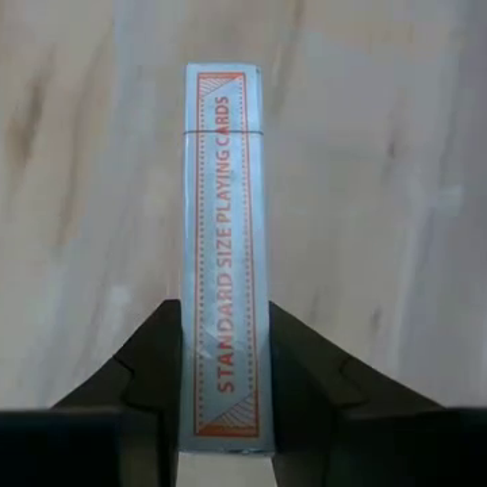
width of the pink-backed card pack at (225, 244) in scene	1.7 cm.
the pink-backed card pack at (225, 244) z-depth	9.2 cm.
